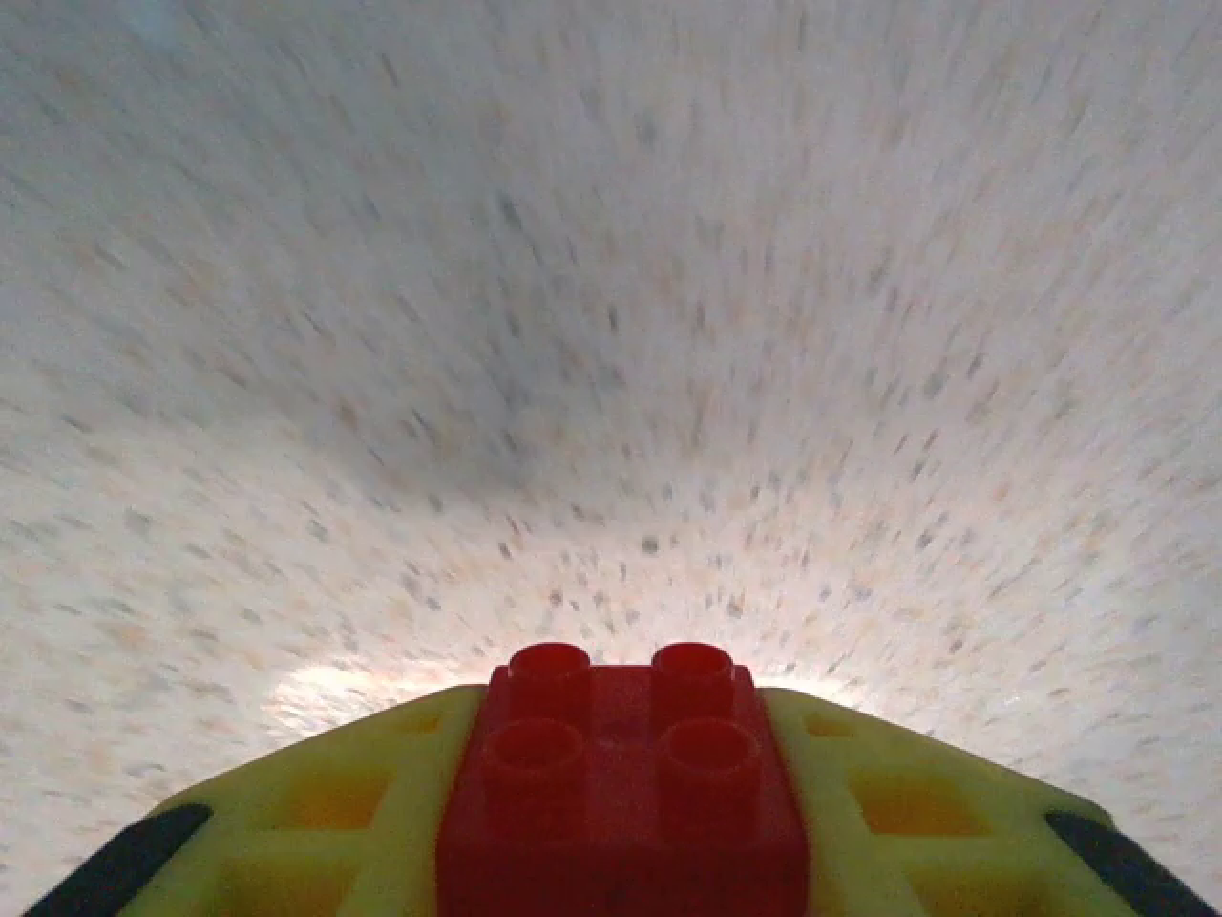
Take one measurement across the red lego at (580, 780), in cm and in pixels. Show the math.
Physical size: about 3.2 cm
Edges: (457, 780), (789, 780)
Size in the image = 789 - 457 = 332 px
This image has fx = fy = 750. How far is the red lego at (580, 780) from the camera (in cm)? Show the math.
Depth = focal length * physical size / size in the image = 750 * 3.2 / 332 = 7.2 cm
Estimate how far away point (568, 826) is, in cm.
6.3
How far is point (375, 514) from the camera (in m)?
0.153
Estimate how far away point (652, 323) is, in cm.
15.3
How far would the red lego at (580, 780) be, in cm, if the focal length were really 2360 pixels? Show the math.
Depth = focal length * physical size / size in the image = 2360 * 3.2 / 332 = 22.7 cm
